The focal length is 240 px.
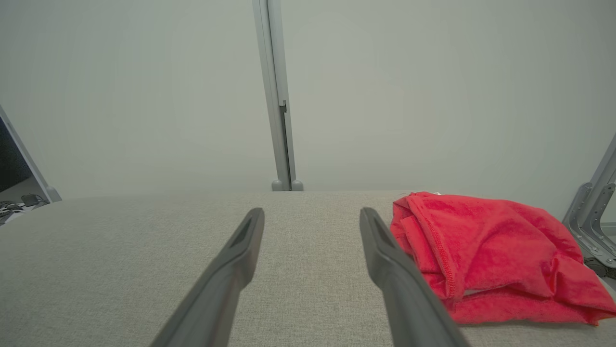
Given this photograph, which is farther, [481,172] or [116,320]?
[481,172]

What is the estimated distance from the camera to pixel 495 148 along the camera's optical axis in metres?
0.708

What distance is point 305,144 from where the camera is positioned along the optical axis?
774 mm

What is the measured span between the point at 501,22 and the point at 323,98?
1.565 feet

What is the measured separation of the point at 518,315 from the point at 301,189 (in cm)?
67.4

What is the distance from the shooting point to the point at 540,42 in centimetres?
56.6

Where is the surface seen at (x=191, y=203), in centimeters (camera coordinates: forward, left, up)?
(47.9, 23.2, -2.5)

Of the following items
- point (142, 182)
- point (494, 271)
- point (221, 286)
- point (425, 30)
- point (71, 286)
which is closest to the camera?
point (221, 286)

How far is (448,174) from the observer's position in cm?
76.7

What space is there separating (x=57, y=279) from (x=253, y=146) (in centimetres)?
58.4

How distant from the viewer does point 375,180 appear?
0.808 m

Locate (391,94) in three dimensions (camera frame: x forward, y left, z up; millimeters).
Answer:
(671, -241, 276)

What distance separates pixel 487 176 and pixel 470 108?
237 mm

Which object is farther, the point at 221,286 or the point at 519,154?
the point at 519,154

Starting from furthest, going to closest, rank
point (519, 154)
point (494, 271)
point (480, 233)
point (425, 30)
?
point (519, 154) > point (425, 30) > point (480, 233) > point (494, 271)

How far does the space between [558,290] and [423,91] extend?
1.921 feet

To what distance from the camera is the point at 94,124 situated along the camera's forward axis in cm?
81.6

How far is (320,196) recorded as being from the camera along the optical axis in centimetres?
47.4

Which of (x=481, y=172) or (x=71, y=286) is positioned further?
(x=481, y=172)

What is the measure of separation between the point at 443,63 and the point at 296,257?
0.646 metres

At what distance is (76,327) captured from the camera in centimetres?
24.6

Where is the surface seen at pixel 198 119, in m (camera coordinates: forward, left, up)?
(0.774, 0.355, 0.234)

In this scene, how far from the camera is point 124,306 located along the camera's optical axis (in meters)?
0.267
